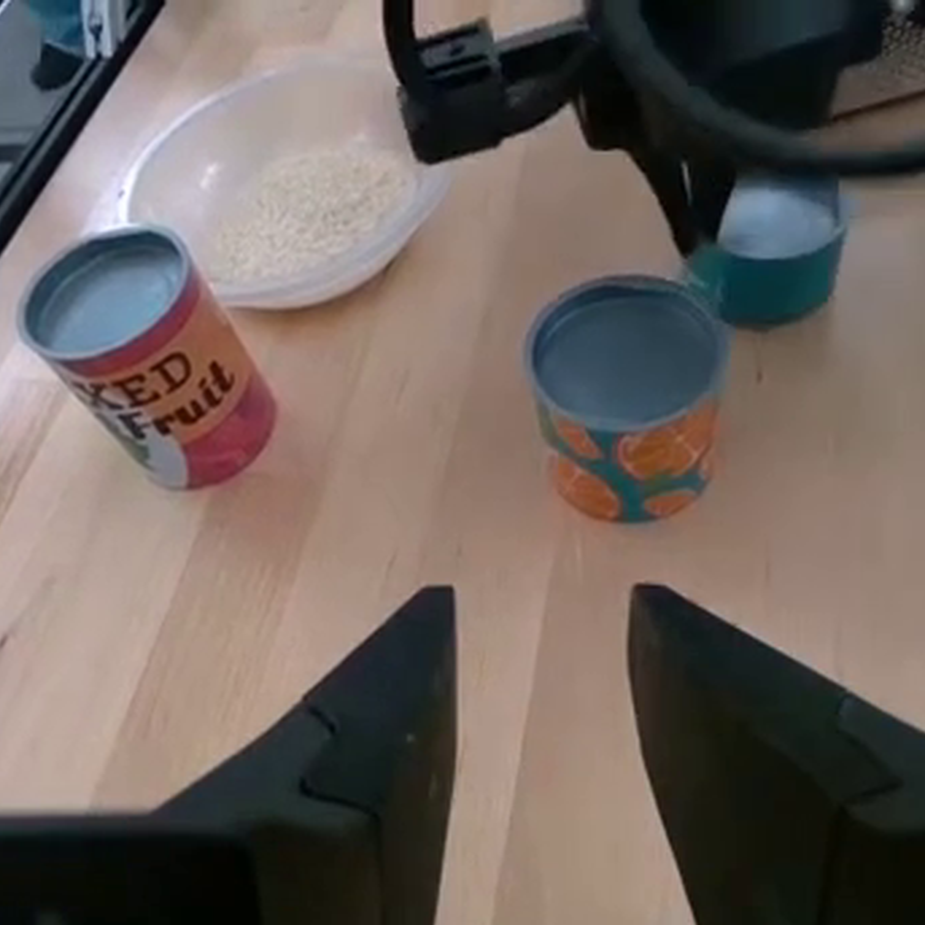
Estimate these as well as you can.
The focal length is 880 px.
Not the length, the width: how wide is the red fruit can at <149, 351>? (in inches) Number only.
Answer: 2.4
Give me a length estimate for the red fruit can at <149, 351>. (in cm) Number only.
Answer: 10.1
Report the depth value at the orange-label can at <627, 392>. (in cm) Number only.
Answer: 27.7
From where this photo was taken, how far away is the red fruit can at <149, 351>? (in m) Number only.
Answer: 0.296
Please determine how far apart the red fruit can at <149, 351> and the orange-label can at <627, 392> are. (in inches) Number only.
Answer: 6.3
